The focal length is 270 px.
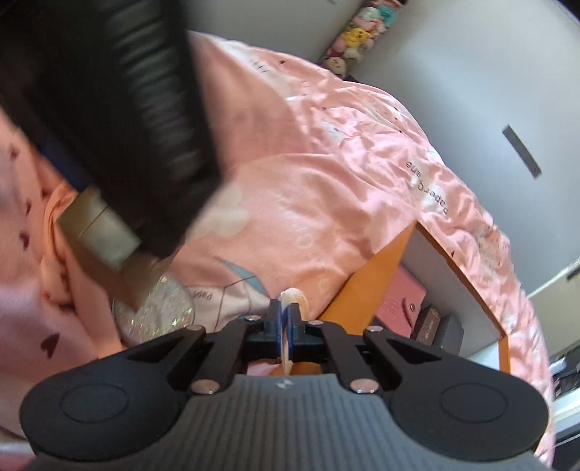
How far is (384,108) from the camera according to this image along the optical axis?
856 millimetres

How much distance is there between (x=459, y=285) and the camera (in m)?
0.27

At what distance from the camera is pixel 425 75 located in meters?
1.52

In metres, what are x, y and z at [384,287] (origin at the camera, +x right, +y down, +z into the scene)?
(0.066, 0.030, 0.172)

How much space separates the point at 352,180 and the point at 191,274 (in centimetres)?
25.9

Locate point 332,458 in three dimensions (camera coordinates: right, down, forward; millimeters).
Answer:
(8, 37, 36)

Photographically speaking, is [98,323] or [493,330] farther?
[493,330]

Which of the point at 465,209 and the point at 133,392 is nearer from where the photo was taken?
the point at 133,392

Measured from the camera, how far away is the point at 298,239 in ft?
0.91

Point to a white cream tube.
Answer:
(295,298)

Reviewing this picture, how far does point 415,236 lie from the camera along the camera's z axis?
27.9 centimetres

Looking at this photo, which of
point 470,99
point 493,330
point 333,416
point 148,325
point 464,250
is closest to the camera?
point 333,416

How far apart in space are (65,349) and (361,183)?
40.0 centimetres

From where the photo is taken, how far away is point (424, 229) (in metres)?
0.27

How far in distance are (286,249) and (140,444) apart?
234mm

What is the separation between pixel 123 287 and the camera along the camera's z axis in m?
0.10

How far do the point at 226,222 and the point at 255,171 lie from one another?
9.0 centimetres

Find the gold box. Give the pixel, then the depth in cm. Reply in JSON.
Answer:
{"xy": [105, 232], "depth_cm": 8.9}

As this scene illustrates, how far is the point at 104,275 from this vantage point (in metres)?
0.10

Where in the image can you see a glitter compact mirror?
(160, 312)
